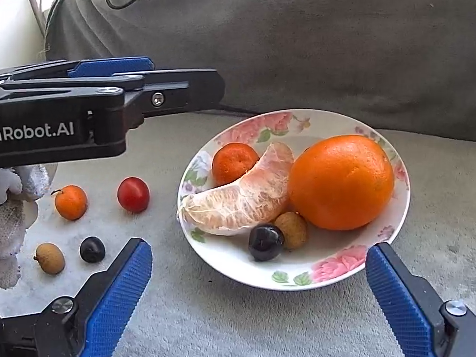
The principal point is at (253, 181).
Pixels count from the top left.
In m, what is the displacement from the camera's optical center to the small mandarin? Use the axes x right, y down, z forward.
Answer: (-0.017, -0.001, 0.237)
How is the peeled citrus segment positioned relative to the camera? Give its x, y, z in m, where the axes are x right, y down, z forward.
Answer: (-0.012, 0.026, 0.209)
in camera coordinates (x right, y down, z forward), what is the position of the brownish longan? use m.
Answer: (0.024, 0.046, 0.203)
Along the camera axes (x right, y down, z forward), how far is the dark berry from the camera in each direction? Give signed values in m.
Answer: (0.005, 0.051, 0.188)
